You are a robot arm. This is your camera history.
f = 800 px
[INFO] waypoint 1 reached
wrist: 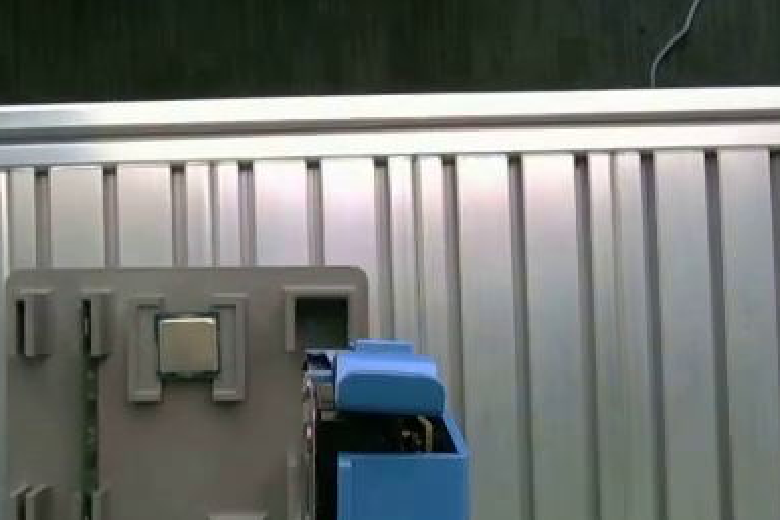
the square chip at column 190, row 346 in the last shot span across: 1.3 inches
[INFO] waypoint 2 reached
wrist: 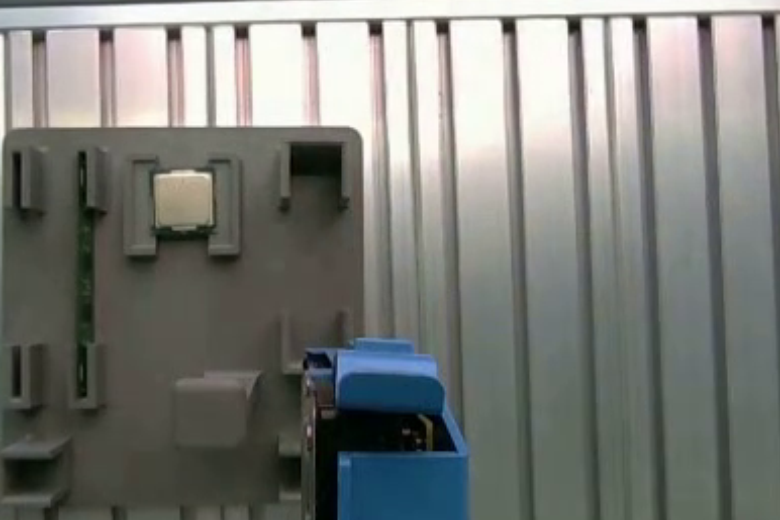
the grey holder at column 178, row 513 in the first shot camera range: 17.9 inches
